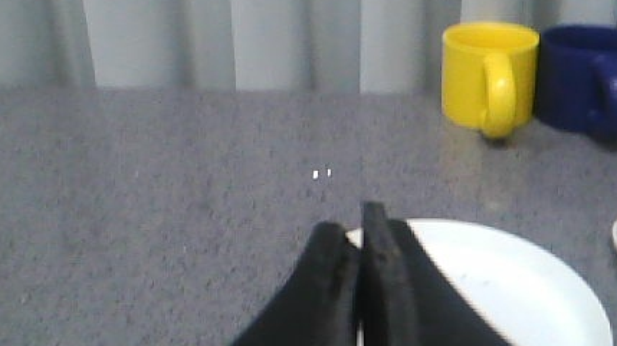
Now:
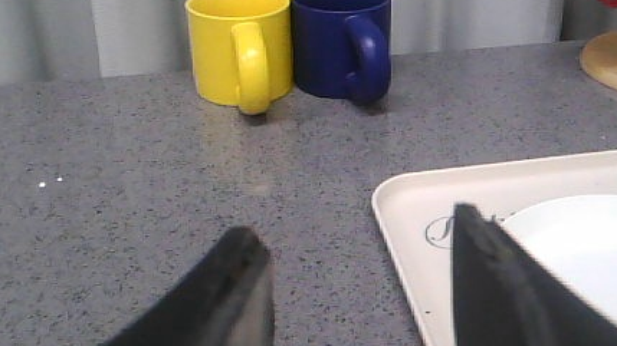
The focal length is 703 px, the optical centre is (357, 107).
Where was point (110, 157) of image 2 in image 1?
[368, 160]
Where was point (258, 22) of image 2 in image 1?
[508, 55]
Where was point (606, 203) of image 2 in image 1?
out of view
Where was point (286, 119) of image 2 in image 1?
[525, 147]
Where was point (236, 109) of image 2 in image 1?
[478, 132]
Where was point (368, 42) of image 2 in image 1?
[616, 83]
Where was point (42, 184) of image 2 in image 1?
[315, 175]
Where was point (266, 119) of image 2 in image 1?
[506, 145]
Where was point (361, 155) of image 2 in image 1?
[600, 189]
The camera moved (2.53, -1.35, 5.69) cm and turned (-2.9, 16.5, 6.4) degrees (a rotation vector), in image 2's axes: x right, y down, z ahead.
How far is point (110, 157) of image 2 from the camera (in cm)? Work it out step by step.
Match in image 1: (368, 160)
Lens distortion: small
Corrected for the turn = (368, 160) rotated by (2.9, -16.5, -6.4) degrees = (165, 135)
Shift in x = 165 - 110 = 55 px
Pixels from centre = 165 - 357 = -192 px
Depth = (focal length * move right - pixels from centre * move ahead) / shift = (703 * 2.53 - (-192) * 5.69) / 55 = (1778.59 - (-1092.48)) / 55 = 2871.07 / 55 = 52.2 cm
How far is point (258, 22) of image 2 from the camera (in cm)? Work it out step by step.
Match in image 1: (508, 55)
Lens distortion: small
Corrected for the turn = (508, 55) rotated by (2.9, -16.5, -6.4) degrees = (295, 15)
Shift in x = 295 - 258 = 37 px
Pixels from centre = 295 - 357 = -62 px
Depth = (focal length * move right - pixels from centre * move ahead) / shift = (703 * 2.53 - (-62) * 5.69) / 37 = (1778.59 - (-352.78)) / 37 = 2131.37 / 37 = 57.6 cm
